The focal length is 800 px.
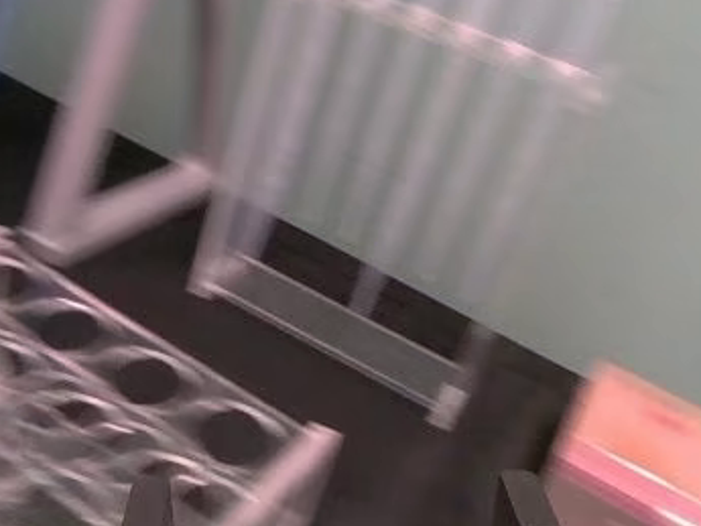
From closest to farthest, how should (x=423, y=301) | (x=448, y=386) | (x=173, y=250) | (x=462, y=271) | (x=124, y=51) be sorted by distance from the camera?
(x=124, y=51), (x=448, y=386), (x=173, y=250), (x=423, y=301), (x=462, y=271)

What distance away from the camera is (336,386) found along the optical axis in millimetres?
425

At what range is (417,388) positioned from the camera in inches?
17.20

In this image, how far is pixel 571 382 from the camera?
0.49m

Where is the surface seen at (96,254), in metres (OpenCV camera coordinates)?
(-0.149, -0.005, 0.459)

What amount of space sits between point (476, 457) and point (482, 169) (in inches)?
16.82

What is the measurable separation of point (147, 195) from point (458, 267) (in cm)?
41.1

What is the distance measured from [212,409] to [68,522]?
3.84 inches

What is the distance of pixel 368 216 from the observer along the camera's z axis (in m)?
0.90

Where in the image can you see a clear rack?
[31, 425]

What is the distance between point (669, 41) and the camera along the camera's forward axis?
710mm

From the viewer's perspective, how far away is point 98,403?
1.165 ft

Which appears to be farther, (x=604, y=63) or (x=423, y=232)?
(x=423, y=232)

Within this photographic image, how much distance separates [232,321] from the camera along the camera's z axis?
44.8 centimetres

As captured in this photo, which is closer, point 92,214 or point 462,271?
point 92,214

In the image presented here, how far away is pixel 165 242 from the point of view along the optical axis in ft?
1.60

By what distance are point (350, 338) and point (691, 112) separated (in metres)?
0.43

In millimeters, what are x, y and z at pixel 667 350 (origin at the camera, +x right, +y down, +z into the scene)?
(307, 85, 813)
